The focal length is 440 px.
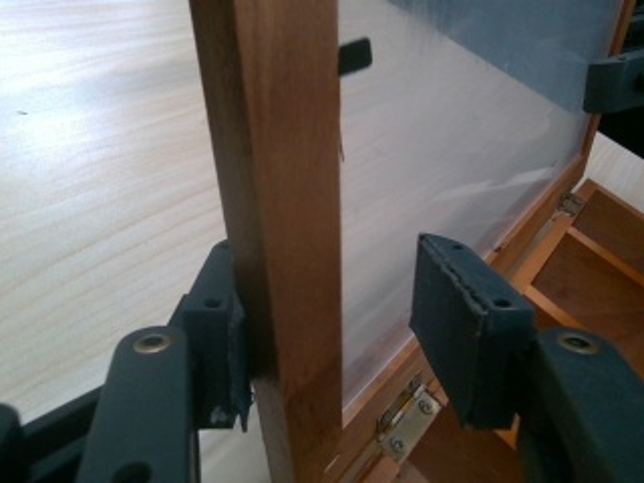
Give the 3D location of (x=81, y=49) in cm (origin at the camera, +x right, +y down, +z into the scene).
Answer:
(-16.4, -13.1, 28.6)

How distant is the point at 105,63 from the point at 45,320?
198 millimetres

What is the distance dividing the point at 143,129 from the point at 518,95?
199mm

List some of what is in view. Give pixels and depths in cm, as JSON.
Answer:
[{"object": "brass hinge", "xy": [407, 421], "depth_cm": 12.3}]

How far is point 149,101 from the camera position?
27.2 cm

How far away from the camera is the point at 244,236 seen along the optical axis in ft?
0.201

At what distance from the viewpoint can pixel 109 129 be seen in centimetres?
24.4

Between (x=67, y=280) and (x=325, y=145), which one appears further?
(x=67, y=280)

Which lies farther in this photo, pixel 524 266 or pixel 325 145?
pixel 524 266

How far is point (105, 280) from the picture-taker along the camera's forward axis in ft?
0.597

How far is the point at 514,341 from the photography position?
0.228ft

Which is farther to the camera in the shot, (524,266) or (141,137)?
(141,137)

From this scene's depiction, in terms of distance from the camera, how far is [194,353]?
70 millimetres

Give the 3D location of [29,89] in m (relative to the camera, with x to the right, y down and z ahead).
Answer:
(-0.172, -0.089, 0.244)

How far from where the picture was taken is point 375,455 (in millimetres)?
116

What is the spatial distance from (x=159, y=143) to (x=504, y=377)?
231 millimetres

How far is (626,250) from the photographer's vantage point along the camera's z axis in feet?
0.786

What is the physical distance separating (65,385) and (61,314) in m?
0.030
